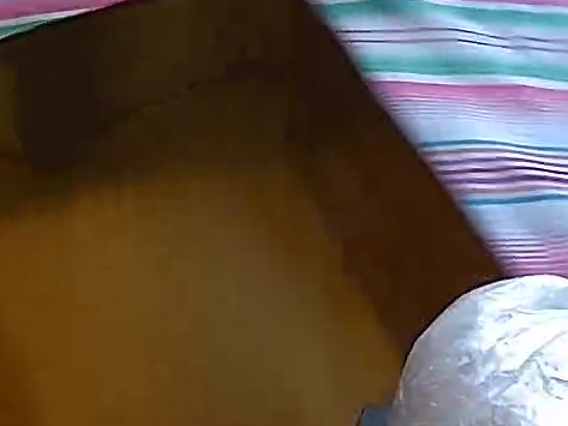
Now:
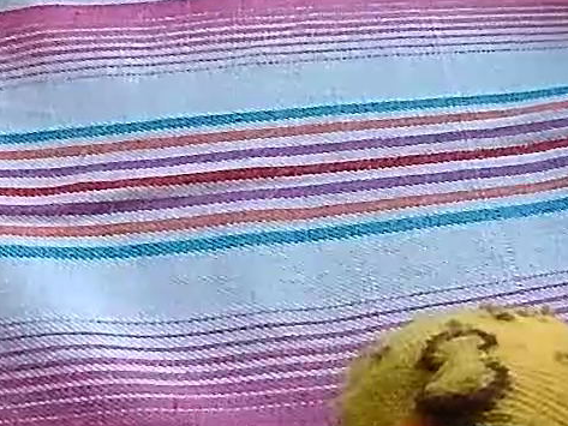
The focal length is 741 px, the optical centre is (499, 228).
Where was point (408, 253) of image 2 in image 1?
out of view
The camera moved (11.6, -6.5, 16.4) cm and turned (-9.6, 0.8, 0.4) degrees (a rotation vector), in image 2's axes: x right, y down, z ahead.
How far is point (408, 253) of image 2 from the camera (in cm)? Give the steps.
Same point in image 1: out of view, so can't triangulate
Estimated depth ≈ 14.4 cm
